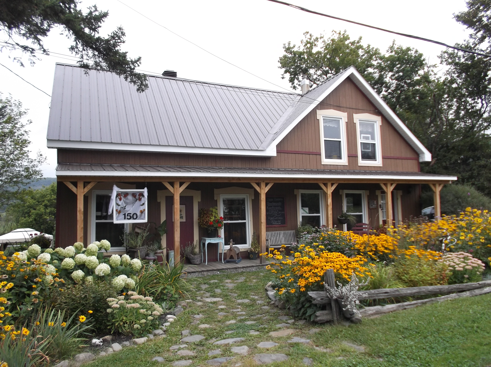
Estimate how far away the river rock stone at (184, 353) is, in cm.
461.3
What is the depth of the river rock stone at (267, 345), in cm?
471.9
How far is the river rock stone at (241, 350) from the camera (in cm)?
459.8
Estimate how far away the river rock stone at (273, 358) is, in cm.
427.0
